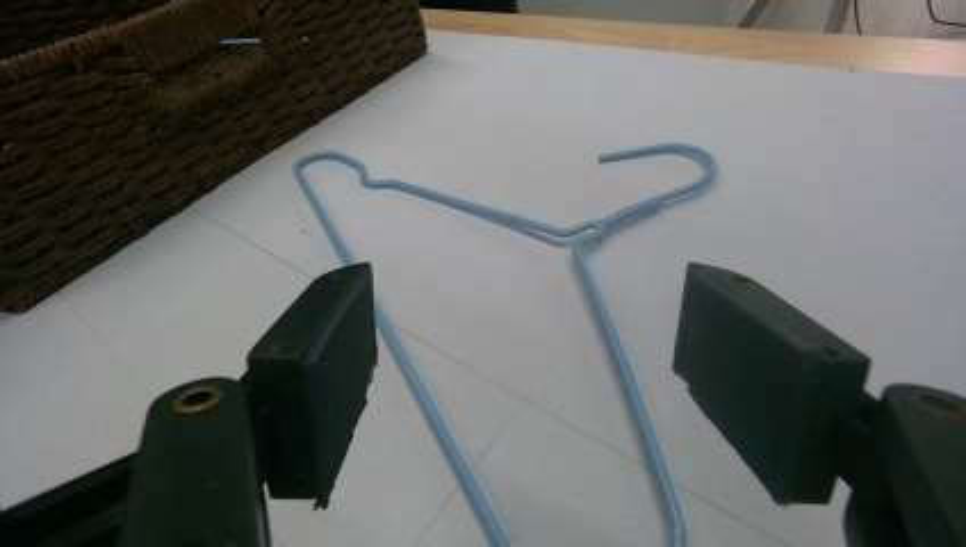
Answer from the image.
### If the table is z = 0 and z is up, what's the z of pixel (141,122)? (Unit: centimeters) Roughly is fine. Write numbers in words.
six centimetres

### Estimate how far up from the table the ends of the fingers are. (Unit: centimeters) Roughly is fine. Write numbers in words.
nine centimetres

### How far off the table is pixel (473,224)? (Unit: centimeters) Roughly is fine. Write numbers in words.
zero centimetres

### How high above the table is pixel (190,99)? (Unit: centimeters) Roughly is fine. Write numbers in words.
six centimetres

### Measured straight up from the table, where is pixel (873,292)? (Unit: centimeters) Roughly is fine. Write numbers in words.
zero centimetres

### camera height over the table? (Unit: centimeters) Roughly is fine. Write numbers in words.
seventeen centimetres

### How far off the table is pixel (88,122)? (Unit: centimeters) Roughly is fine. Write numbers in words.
seven centimetres

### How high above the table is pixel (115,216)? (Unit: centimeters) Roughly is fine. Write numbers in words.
two centimetres

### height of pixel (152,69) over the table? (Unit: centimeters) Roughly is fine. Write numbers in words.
nine centimetres

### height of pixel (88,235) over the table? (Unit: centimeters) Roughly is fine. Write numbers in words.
two centimetres

